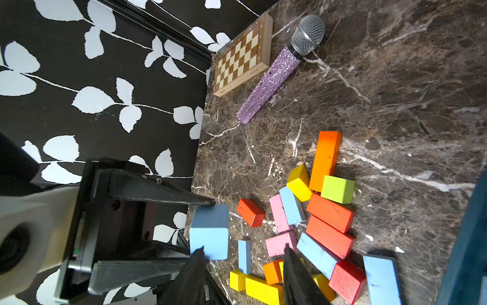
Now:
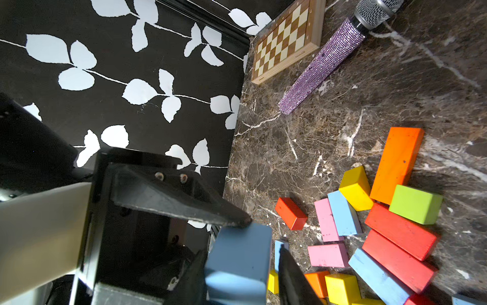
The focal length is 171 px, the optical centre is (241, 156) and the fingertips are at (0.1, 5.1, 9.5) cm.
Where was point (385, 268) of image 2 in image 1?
[321, 244]
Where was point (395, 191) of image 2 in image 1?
[323, 180]
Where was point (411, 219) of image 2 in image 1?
[335, 201]
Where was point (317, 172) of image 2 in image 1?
[271, 173]
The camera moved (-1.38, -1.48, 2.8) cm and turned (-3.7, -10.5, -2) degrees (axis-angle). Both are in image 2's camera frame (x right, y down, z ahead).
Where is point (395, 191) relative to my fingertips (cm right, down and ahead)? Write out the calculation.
Match in image 1: (323, 180)
Lens distortion: small
With the camera's turn undone = (323, 180) rotated by (3.7, 10.5, 2) degrees = (364, 175)
Parallax in x = 364 − 395 = -31 px
Pixels from centre = 364 − 241 = 123 px
Depth = (focal length × move right − pixels from centre × move ahead) / parallax = (171 × (-1.38) − 123 × 2.8) / (-31) = (-235.98 − 344.4) / (-31) = -580.38 / (-31) = 18.7 cm
Right of the camera ≈ 16.9 cm
Down from the camera ≈ 3.5 cm
From the fingertips = (right, down, depth) − fingertips = (16.9, 3.5, 18.7) − (0.1, 5.1, 9.5) = (16.8, -1.6, 9.2) cm
Between the fingers? no
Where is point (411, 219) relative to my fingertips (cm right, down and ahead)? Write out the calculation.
Match in image 1: (335, 201)
Lens distortion: small
With the camera's turn undone = (335, 201) rotated by (3.7, 10.5, 2) degrees = (377, 199)
Parallax in x = 377 − 411 = -34 px
Pixels from centre = 377 − 241 = 136 px
Depth = (focal length × move right − pixels from centre × move ahead) / parallax = (171 × (-1.38) − 136 × 2.8) / (-34) = (-235.98 − 380.8) / (-34) = -616.78 / (-34) = 18.1 cm
Right of the camera ≈ 18.1 cm
Down from the camera ≈ 6.2 cm
From the fingertips = (right, down, depth) − fingertips = (18.1, 6.2, 18.1) − (0.1, 5.1, 9.5) = (18.0, 1.1, 8.6) cm
Between the fingers? no
